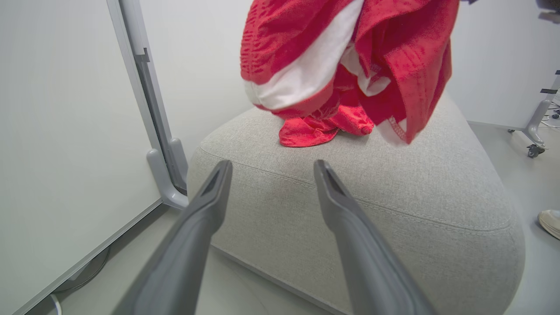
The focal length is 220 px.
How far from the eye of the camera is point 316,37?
4.96 inches

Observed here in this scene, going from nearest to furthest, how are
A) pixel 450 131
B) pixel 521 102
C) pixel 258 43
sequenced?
pixel 258 43, pixel 450 131, pixel 521 102

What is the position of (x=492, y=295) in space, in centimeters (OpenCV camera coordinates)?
(24.7, 17.0, 23.4)

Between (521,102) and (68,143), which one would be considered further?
(521,102)

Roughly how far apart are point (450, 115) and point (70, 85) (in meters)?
0.793

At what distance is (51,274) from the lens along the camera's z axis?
1.396 feet

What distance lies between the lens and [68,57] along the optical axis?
39.1 cm

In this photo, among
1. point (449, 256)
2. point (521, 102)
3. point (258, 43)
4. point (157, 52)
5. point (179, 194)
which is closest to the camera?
point (258, 43)

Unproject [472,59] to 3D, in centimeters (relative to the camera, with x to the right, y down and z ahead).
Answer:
(86.3, -41.1, 92.9)

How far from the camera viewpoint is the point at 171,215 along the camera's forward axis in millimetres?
704

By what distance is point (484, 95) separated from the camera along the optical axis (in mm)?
978

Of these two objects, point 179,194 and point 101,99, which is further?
point 179,194

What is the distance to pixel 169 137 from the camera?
25.64 inches

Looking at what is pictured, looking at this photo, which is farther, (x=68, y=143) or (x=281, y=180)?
(x=68, y=143)

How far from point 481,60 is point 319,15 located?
4.015ft

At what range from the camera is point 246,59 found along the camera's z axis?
0.427 ft

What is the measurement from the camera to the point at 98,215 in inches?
19.70

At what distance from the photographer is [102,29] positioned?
432 millimetres

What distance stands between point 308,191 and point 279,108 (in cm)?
19.7

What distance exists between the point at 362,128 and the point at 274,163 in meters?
0.151

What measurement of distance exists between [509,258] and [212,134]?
0.499 m

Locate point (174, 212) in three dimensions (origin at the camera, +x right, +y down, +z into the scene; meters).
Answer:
(-0.359, 0.208, 0.715)

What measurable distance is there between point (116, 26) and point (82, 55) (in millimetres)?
103
